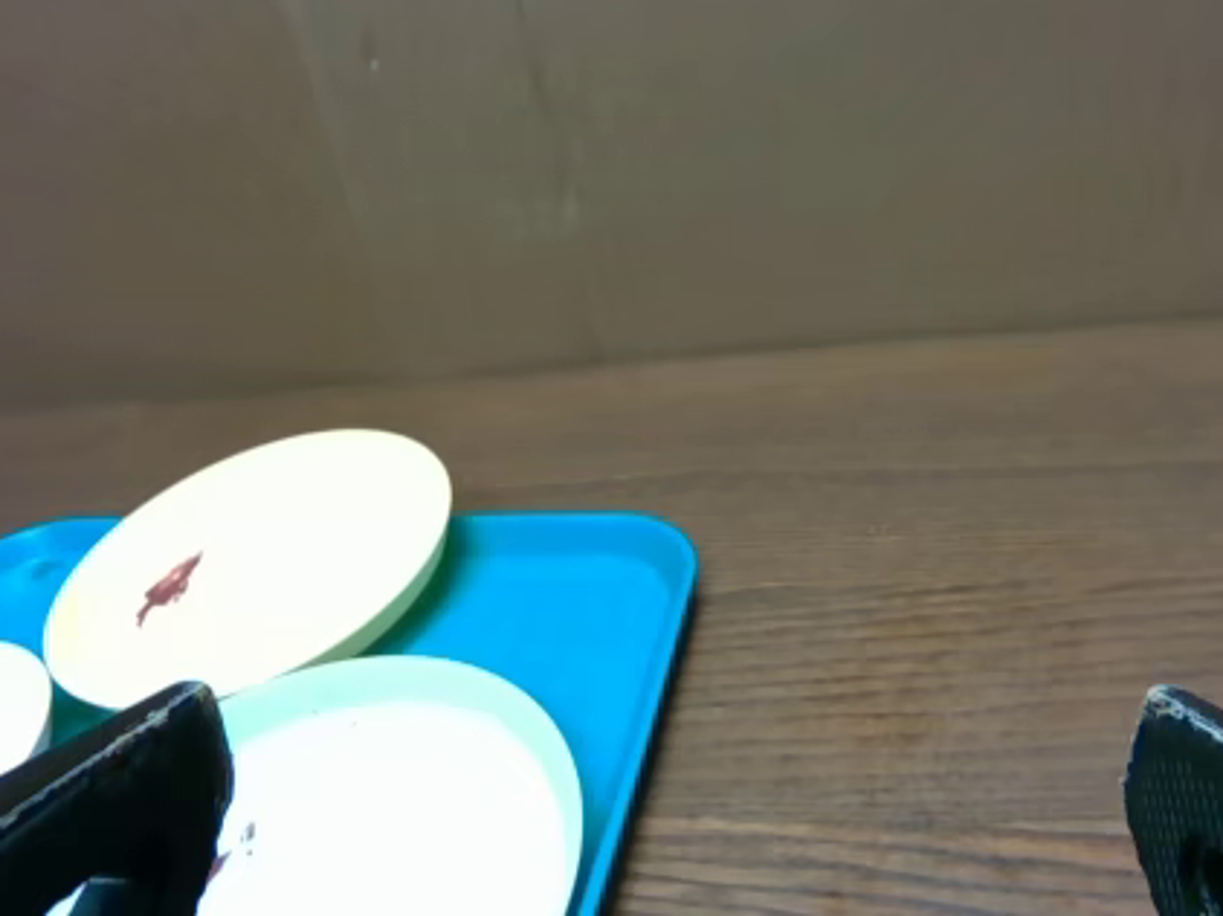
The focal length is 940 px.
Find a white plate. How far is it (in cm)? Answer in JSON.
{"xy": [253, 578], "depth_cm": 46.1}
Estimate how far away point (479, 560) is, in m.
0.454
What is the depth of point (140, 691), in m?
0.389
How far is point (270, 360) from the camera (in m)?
0.702
